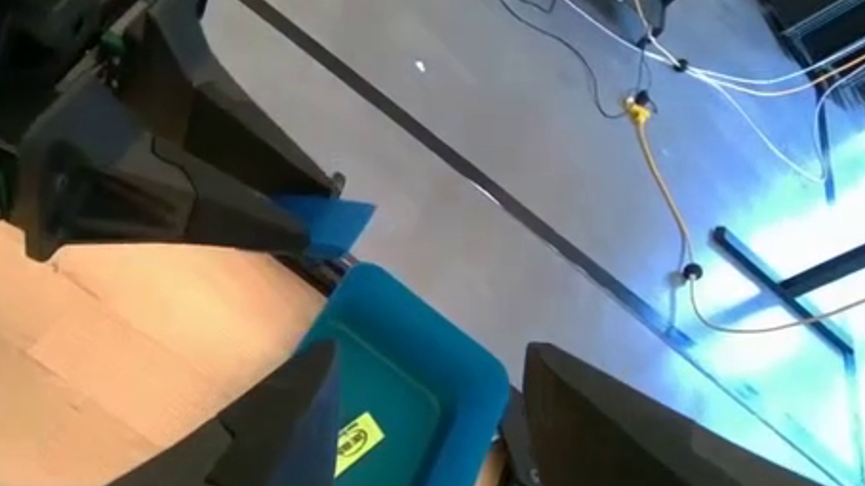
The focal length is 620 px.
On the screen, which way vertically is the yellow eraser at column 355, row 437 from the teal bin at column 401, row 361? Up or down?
down

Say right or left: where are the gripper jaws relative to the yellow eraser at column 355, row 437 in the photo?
right

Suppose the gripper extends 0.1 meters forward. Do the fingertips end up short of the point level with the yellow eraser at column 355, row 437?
yes

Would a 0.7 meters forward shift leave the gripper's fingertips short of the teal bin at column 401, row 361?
no

